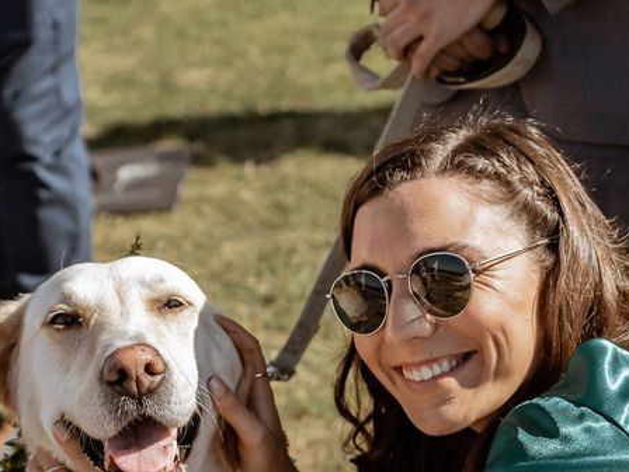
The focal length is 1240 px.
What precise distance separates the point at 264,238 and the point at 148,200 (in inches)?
30.7

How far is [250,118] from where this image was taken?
7.43 meters

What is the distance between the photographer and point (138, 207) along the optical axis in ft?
19.9

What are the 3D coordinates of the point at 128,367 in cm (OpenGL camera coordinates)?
(-35, -25, -231)

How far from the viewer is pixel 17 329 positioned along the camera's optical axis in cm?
271

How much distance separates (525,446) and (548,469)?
0.07 m

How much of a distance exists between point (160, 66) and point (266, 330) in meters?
4.39

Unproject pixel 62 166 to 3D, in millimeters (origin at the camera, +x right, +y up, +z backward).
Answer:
(-821, 227, -4022)

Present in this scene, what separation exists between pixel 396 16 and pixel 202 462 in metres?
1.03

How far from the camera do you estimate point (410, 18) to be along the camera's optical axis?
8.68ft

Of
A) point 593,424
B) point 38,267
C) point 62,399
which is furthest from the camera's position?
point 38,267

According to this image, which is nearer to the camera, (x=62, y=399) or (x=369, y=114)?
(x=62, y=399)

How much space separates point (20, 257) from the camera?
3989 mm

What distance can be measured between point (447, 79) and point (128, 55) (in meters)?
6.79

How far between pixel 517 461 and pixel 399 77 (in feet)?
3.87

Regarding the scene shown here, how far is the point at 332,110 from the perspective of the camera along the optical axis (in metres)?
7.40

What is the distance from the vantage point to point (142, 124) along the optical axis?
750 cm

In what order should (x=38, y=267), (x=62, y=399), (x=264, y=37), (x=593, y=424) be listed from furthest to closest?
(x=264, y=37) > (x=38, y=267) > (x=62, y=399) > (x=593, y=424)

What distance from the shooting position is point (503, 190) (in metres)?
2.27

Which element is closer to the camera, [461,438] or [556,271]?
[556,271]

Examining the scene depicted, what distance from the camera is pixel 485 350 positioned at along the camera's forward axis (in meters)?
2.20

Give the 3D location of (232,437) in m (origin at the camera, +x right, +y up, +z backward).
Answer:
(-0.17, -0.42, -2.58)

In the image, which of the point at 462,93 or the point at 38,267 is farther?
the point at 38,267
